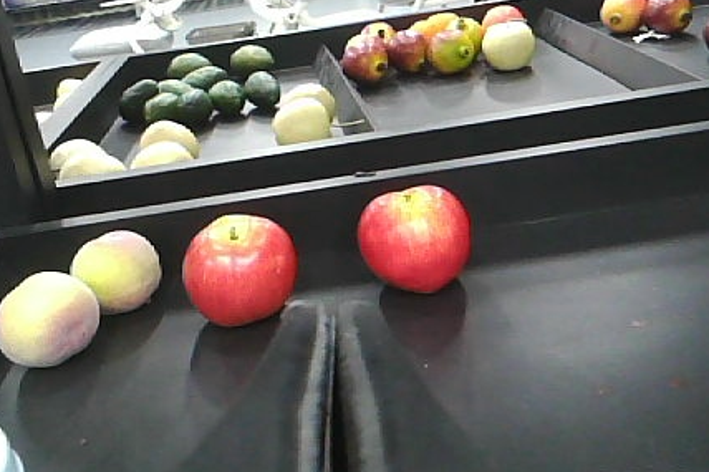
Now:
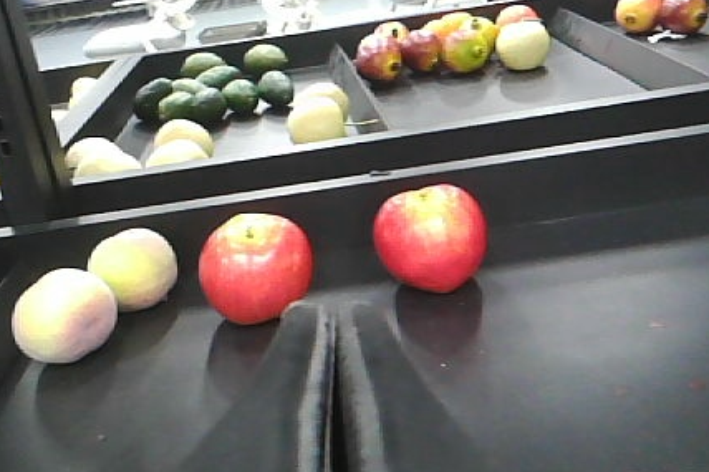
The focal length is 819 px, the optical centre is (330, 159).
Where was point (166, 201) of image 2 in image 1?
[151, 202]
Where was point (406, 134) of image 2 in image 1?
[392, 135]
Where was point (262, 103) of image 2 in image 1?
[248, 104]
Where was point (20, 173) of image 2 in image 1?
[3, 175]
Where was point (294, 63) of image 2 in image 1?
[280, 64]
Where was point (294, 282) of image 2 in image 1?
[277, 284]
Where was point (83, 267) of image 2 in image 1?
[66, 270]
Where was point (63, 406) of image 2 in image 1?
[46, 410]
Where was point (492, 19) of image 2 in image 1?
[479, 19]
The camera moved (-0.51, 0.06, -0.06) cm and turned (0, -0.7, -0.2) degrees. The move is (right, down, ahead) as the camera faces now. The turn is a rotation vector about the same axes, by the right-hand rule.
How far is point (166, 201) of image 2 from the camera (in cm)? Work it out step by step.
Same point in image 1: (151, 202)
Lens distortion: small
With the camera's turn undone = (151, 202) rotated by (0, 0.7, 0.2) degrees = (161, 201)
Shift in x = 161 - 166 = -5 px, too small to triangulate
Estimated depth: about 92.6 cm
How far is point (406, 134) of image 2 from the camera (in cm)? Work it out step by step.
Same point in image 1: (392, 135)
Lens distortion: small
With the camera's turn undone = (392, 135) rotated by (0, 0.7, 0.2) degrees = (402, 135)
Shift in x = 402 - 406 = -4 px, too small to triangulate
Estimated depth: about 91.4 cm
